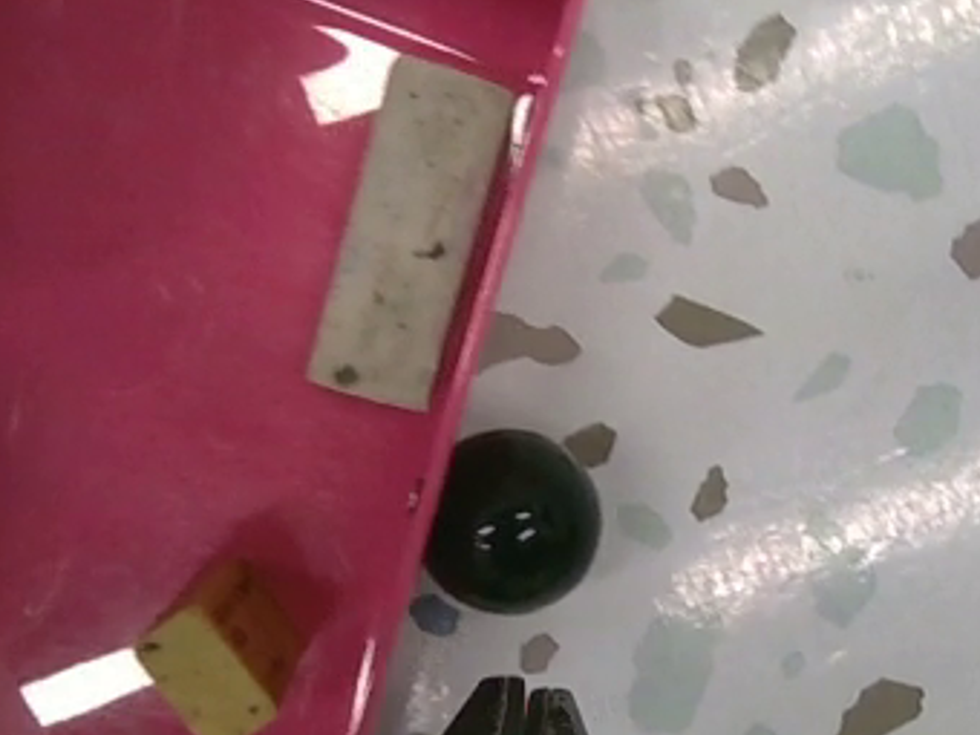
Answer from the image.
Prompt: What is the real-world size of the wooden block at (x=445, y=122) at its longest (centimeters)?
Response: 5.8

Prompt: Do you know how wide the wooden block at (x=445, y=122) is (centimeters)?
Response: 2.1

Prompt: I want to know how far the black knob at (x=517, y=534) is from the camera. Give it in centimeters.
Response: 17.4

